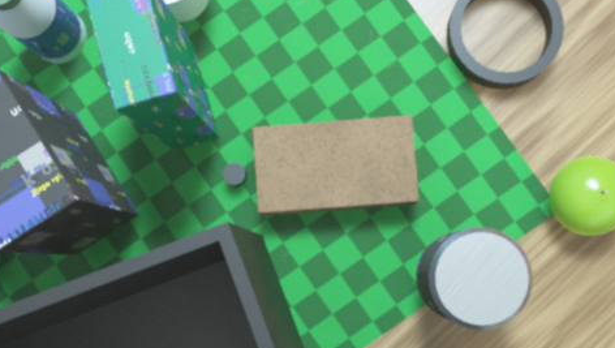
the point at (379, 127) vs the point at (521, 267) nearer camera ... point at (521, 267)
line length the box at pixel (335, 166) to the point at (190, 142) (meters) ... 0.127
depth reading for the can at pixel (474, 278) (meters) ... 0.580
the box at pixel (335, 166) distance from lens (meters) ... 0.665
the point at (145, 145) depth value (meters) ... 0.713
viewer distance to the point at (517, 205) (meters) ... 0.694
the point at (201, 111) to the can at pixel (474, 278) straight line (meters) ... 0.240
